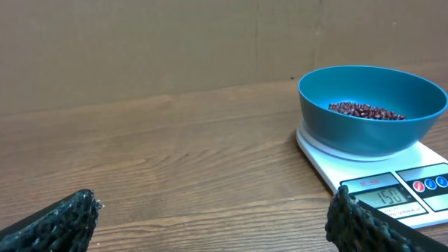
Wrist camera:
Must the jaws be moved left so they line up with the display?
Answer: No.
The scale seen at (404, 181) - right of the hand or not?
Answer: Yes.
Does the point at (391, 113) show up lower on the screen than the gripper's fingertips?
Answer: No.
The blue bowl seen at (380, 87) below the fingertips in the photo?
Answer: No.
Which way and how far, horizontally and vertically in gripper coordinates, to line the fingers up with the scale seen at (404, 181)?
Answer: Right: 221 mm and down: 121 mm.
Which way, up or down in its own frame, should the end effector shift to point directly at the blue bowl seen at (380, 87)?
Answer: Down.
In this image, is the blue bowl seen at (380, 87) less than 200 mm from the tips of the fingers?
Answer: No.
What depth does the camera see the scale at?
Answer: 284 mm.
